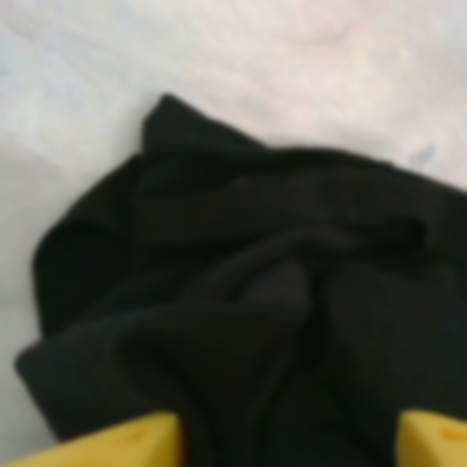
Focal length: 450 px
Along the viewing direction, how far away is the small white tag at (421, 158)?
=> Approx. 32.8cm.
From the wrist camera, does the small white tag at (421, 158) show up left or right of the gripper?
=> Right.
